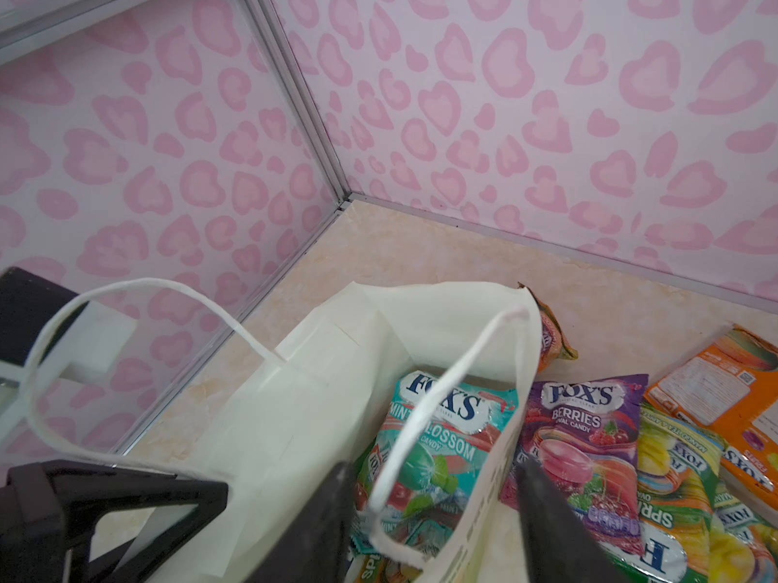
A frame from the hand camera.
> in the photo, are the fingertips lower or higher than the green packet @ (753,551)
higher
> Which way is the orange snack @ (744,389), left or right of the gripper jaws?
right
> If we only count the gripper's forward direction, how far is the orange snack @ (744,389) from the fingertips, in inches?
8 in
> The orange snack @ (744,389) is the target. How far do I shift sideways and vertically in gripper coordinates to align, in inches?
13 in right, then 6 in down
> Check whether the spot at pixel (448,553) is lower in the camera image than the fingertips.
yes
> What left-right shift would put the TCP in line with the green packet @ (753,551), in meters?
0.28 m right
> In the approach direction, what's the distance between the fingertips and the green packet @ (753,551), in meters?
0.10 m
